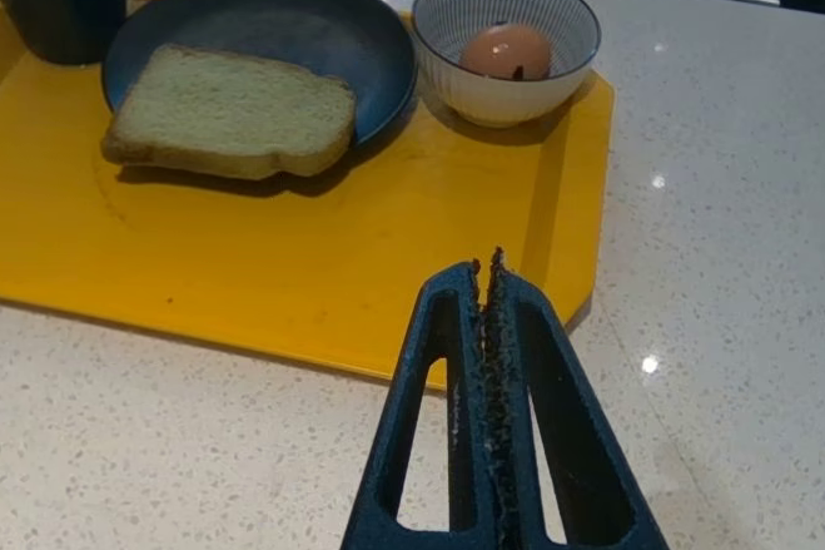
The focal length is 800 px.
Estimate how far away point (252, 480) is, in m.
0.373
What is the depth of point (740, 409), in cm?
40.6
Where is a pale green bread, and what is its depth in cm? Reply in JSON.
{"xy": [228, 114], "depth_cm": 46.9}
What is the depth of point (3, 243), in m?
0.447
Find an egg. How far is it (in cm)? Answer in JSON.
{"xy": [506, 51], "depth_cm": 49.9}
